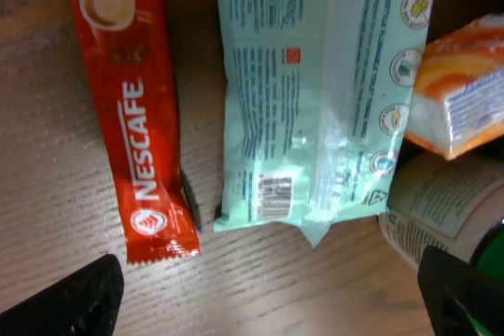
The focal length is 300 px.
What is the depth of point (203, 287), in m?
0.162
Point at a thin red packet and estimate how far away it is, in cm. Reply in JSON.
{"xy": [120, 24], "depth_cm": 10.0}
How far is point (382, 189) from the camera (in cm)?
13.1
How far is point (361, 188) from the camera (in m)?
0.129
